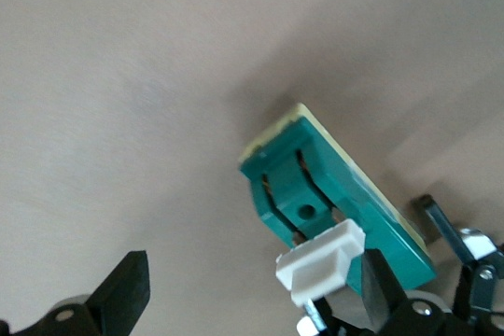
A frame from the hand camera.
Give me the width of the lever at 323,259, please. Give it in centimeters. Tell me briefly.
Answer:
The width of the lever at 323,259 is 2.4 cm.
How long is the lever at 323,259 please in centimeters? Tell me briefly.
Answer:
The longest measurement of the lever at 323,259 is around 4.0 cm.
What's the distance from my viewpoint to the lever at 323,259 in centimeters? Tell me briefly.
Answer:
The lever at 323,259 sits 15.3 cm from the camera.
